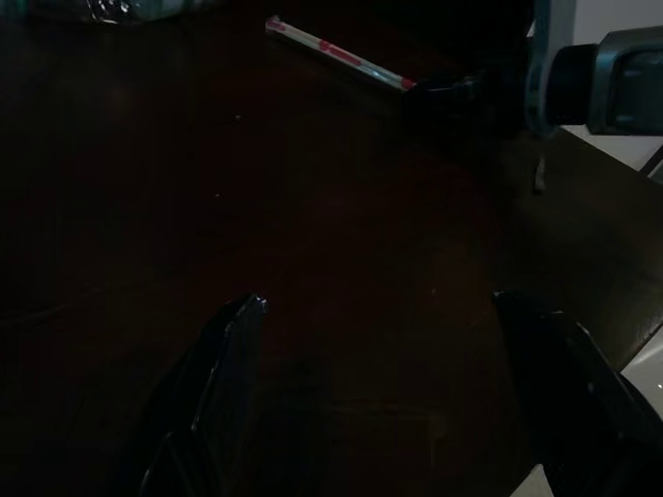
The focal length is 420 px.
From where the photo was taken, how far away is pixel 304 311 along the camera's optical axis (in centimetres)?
17.7

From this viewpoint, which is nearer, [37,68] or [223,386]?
[223,386]

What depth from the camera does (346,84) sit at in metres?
0.333

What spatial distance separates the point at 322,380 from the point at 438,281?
3.18 inches

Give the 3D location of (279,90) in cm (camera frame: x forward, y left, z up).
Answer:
(31.0, 4.2, 11.5)

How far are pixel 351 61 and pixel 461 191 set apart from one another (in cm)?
15.5

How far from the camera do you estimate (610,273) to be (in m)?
0.241

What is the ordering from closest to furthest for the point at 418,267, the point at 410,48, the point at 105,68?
the point at 418,267, the point at 105,68, the point at 410,48

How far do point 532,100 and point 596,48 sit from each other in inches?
1.65

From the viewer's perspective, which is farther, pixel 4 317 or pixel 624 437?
pixel 4 317

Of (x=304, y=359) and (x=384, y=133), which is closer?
(x=304, y=359)

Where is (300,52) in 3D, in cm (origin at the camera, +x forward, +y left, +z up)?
(35.9, 3.0, 16.6)

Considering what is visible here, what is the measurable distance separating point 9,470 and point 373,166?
21.9cm

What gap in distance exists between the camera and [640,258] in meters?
0.258

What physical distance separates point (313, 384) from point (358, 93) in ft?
0.792

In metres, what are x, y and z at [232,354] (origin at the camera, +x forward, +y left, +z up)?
(0.083, 0.020, -0.021)

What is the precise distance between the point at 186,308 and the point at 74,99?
166 mm

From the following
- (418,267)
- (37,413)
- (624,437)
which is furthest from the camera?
(418,267)

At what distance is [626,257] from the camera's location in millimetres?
256

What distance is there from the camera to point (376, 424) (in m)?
0.150

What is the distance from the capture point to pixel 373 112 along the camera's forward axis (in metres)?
0.312

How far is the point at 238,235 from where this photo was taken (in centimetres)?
19.9

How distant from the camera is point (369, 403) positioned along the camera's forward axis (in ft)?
0.510
